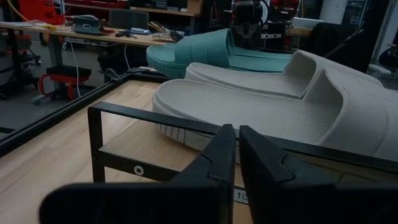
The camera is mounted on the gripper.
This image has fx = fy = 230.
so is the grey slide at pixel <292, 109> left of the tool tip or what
no
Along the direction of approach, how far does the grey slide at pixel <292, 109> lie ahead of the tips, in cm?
approx. 8.8 cm
